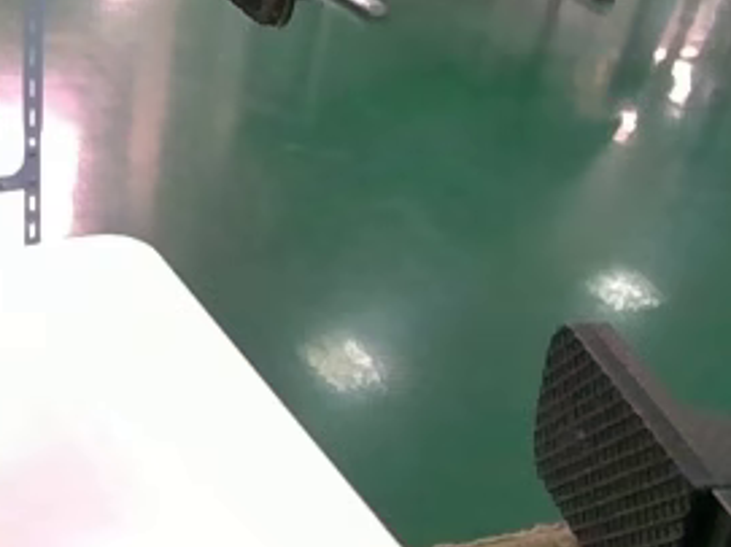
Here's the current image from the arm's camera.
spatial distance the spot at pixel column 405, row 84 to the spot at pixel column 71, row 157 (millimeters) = 990
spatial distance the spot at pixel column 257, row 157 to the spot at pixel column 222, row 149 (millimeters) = 83
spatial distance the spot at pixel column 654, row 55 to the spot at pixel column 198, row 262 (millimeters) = 1832
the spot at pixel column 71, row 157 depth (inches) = 100.3
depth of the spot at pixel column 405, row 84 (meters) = 3.168
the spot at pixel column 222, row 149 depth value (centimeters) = 270.8
